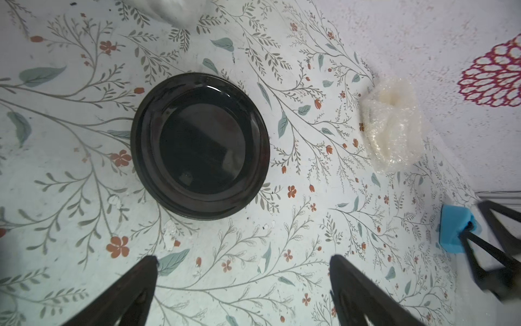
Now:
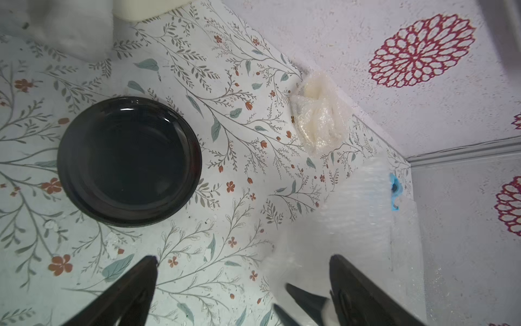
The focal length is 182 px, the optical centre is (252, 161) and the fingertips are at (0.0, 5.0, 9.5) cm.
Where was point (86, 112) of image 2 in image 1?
[163, 84]
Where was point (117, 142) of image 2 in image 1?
[189, 121]
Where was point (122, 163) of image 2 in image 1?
[191, 145]
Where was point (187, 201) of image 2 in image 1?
[250, 200]
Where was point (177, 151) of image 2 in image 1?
[246, 142]
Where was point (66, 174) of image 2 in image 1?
[137, 147]
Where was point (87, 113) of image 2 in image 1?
[165, 85]
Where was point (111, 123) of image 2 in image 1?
[189, 99]
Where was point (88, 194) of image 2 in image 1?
[156, 172]
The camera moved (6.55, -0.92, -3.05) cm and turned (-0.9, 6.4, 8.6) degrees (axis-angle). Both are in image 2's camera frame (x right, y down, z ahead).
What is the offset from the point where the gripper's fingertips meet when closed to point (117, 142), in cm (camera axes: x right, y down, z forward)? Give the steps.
Match in image 1: (189, 121)
Lens distortion: small
Without the rotation = (189, 121) rotated by (0.9, -6.4, -8.6) degrees = (159, 128)
Shift in x = 159 - 117 = 42 px
Pixels from centre = 159 - 252 = -93 px
Depth = (focal length * move right - pixels from centre * move ahead) / shift = (182 * 6.55 - (-93) * (-3.05)) / 42 = (1192.1 - 283.65) / 42 = 908.45 / 42 = 21.6 cm
Right of the camera = (x - centre x) * depth / focal length = (117 - 252) * 21.6 / 182 = -16.0 cm
Down from the camera = (y - centre y) * depth / focal length = (142 - 161) * 21.6 / 182 = -2.3 cm
From the fingertips = (right, down, depth) - fingertips = (-16.0, -2.3, 21.6) - (0.0, 5.0, 9.5) = (-16.0, -7.3, 12.1) cm
If I closed now, would that point be between the fingertips? no
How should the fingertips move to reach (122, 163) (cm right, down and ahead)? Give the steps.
Match in image 1: (191, 145)
Lens distortion: small
Without the rotation = (191, 145) rotated by (0.9, -6.4, -8.6) degrees = (165, 153)
Shift in x = 165 - 122 = 43 px
Pixels from centre = 165 - 252 = -87 px
Depth = (focal length * move right - pixels from centre * move ahead) / shift = (182 * 6.55 - (-87) * (-3.05)) / 43 = (1192.1 - 265.35) / 43 = 926.75 / 43 = 21.6 cm
Right of the camera = (x - centre x) * depth / focal length = (122 - 252) * 21.6 / 182 = -15.4 cm
Down from the camera = (y - centre y) * depth / focal length = (163 - 161) * 21.6 / 182 = 0.2 cm
From the fingertips = (right, down, depth) - fingertips = (-15.4, 0.2, 21.6) - (0.0, 5.0, 9.5) = (-15.4, -4.8, 12.1) cm
If I closed now, would that point be between the fingertips? no
